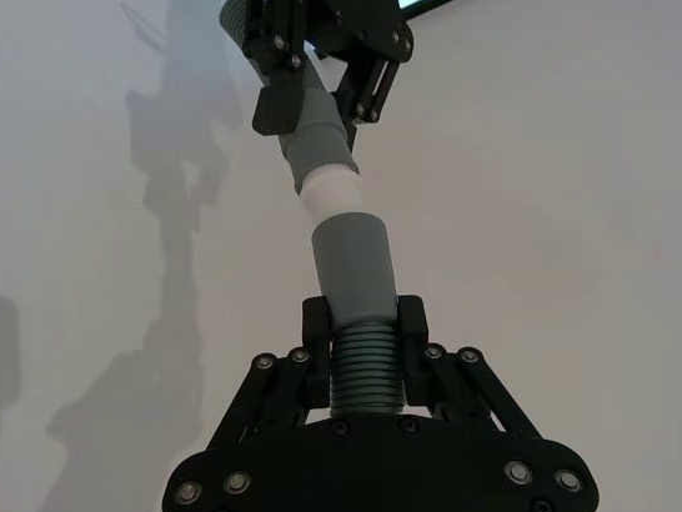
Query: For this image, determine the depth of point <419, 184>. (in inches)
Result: Maybe 23.1in.
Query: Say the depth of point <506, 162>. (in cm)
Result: It's 53.1cm away.
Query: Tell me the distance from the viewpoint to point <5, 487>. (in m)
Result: Roughly 0.185m from the viewpoint.
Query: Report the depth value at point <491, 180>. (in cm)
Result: It's roughly 52.8cm from the lens.
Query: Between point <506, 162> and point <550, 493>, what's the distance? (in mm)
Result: About 473mm, straight-line.
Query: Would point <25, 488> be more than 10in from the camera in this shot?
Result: no
